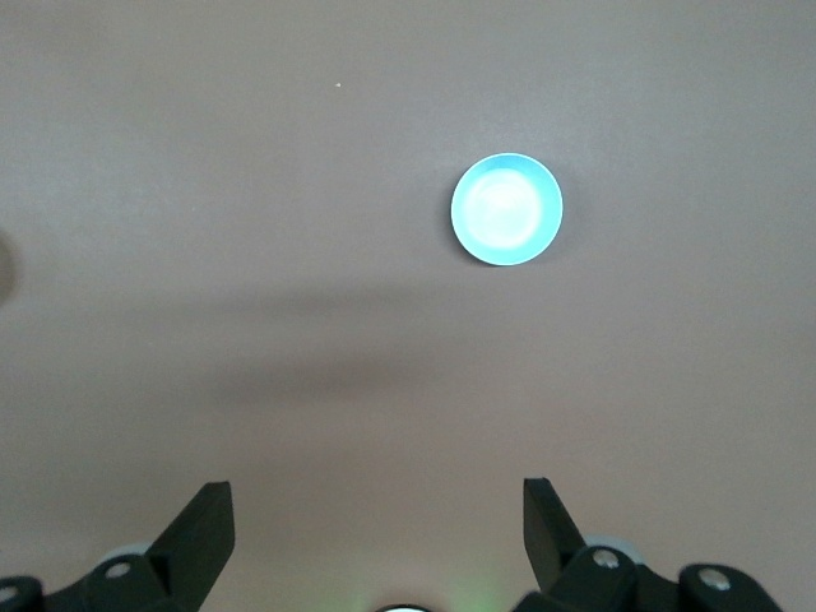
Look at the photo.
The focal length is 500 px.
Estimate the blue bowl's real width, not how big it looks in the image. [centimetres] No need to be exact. 12 cm
